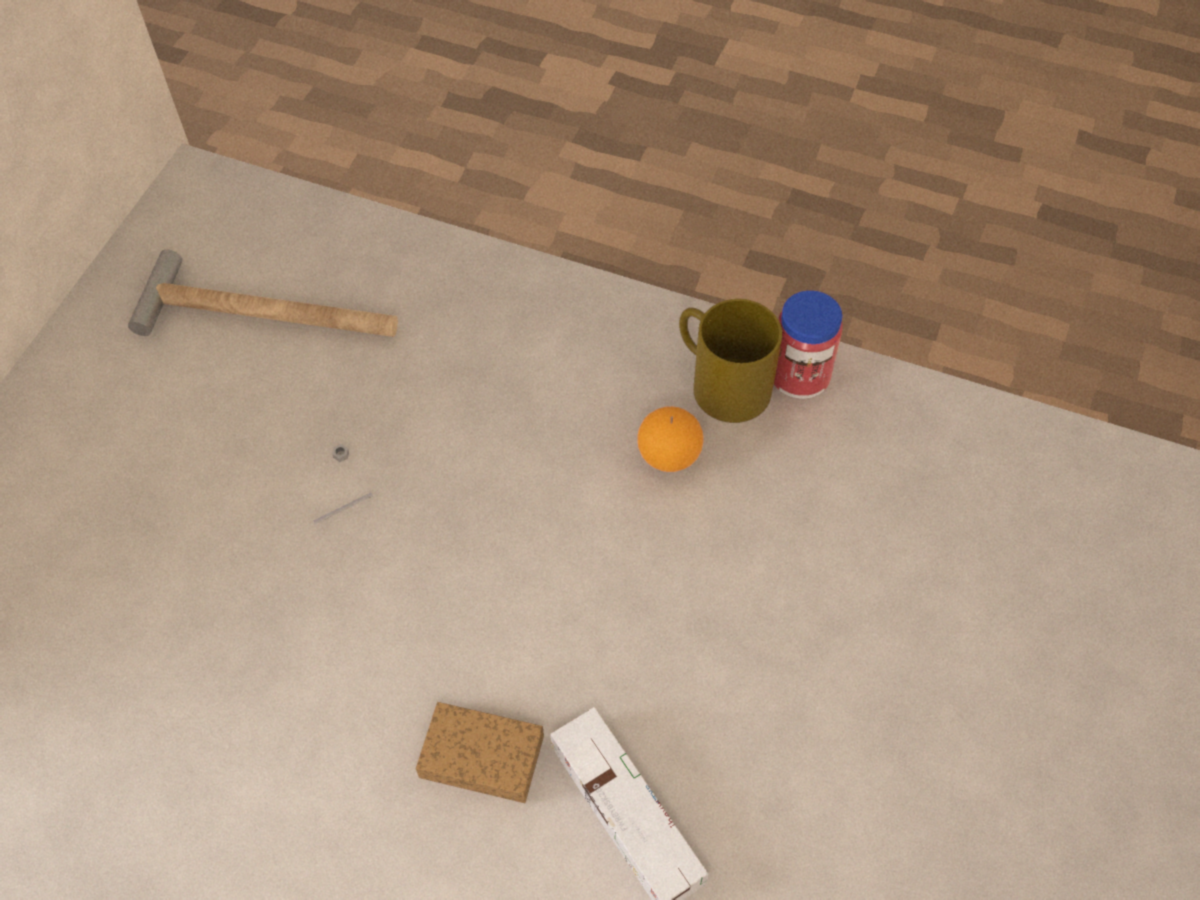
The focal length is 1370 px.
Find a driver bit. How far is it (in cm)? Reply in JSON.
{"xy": [343, 508], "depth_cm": 146.8}
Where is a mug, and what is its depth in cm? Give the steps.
Pixel: (735, 343)
Endpoints: (724, 300), (750, 419)
Size in pixels = √((750 − 724)² + (419 − 300)²) = 122 px
Actual size ≈ 13.5 cm
Depth = focal length × actual size / size in pixels = 1370 × 13.5 / 122 = 151.6 cm
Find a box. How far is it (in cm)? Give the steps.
Pixel: (480, 752)
Endpoints: (425, 738), (535, 765)
Size in pixels = √((535 − 425)² + (765 − 738)²) = 113 px
Actual size ≈ 10.8 cm
Depth = focal length × actual size / size in pixels = 1370 × 10.8 / 113 = 130.9 cm
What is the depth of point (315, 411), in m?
1.539
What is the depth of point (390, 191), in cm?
293.0
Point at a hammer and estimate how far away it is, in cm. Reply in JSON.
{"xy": [244, 305], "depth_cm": 159.0}
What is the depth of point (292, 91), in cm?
309.2
